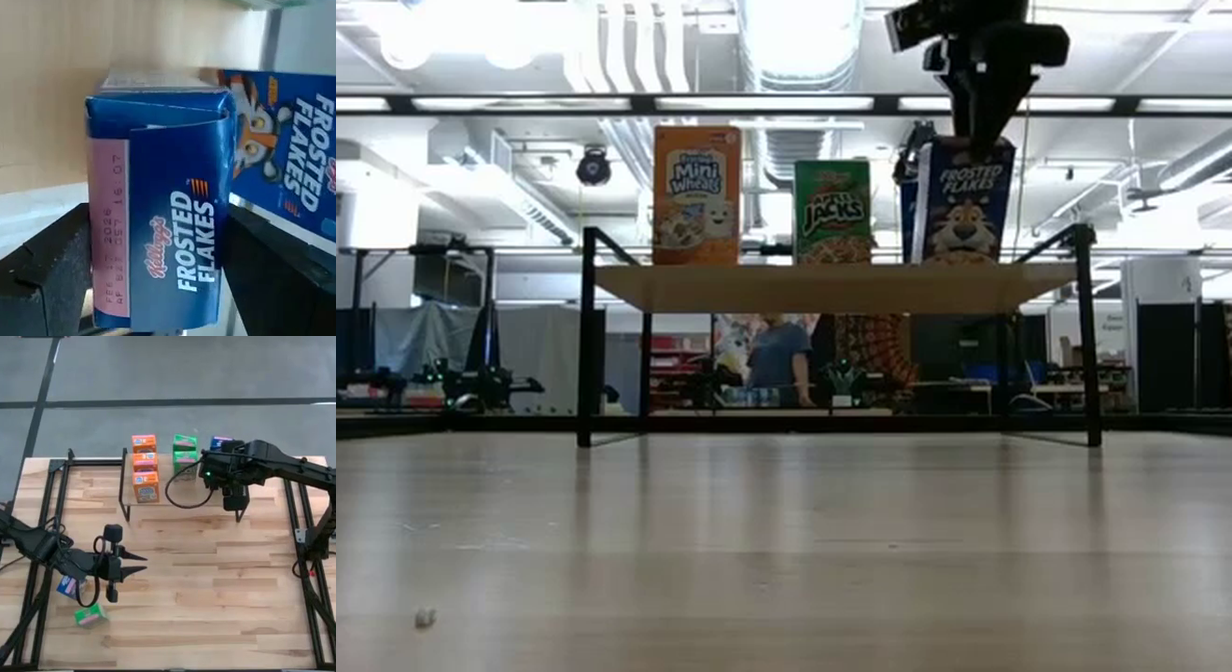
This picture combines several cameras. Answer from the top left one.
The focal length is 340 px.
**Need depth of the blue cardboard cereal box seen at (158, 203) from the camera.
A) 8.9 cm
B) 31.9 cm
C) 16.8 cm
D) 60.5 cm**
A) 8.9 cm

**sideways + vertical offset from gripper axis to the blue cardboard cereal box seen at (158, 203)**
0.3 cm to the left, 1.5 cm up

